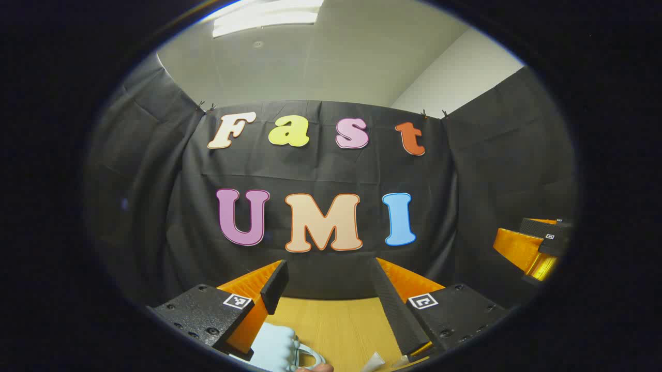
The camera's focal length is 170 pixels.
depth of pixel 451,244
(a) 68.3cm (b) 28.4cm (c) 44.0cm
a
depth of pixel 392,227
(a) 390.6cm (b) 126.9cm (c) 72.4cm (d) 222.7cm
c
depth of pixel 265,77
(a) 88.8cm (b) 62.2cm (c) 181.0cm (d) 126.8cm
c
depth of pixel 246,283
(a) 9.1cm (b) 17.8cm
a
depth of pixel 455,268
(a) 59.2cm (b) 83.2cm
a
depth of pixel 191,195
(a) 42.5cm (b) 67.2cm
b
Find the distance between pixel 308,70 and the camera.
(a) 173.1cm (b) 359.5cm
a
